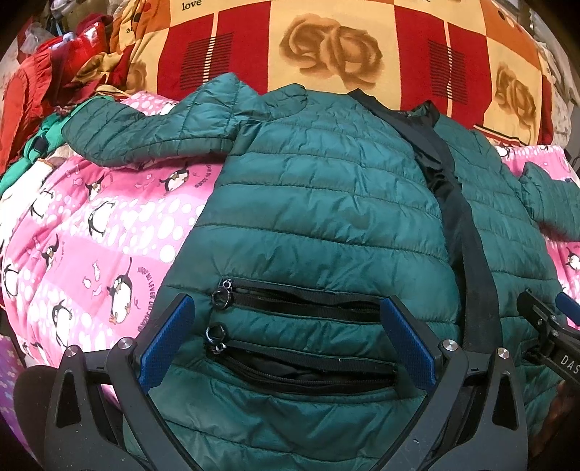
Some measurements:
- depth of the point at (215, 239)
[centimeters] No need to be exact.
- About 15 centimeters.
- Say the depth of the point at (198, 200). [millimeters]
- 202 millimeters or so.
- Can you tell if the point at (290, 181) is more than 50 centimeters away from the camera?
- No.
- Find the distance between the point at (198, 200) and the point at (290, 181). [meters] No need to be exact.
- 0.09 meters
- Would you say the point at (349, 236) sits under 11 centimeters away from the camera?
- No.
